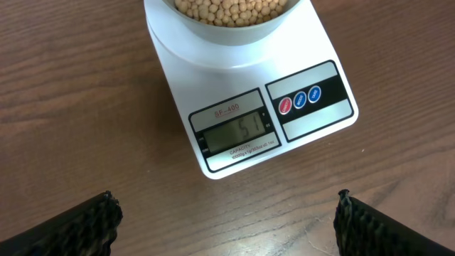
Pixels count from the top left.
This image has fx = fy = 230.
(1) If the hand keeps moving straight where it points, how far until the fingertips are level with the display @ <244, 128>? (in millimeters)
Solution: Around 113 mm to go.
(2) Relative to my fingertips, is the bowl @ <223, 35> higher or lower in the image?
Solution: In the image, the bowl @ <223, 35> appears higher than the fingertips.
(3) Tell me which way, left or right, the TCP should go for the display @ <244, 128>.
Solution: Easy: right.
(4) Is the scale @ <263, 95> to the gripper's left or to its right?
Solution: Right!
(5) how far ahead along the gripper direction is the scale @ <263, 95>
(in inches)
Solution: Close to 5.0 in.
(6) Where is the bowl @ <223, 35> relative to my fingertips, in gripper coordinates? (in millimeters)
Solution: Go 4 mm to the left, 59 mm up and 112 mm forward.
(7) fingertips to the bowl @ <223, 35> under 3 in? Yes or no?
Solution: No.
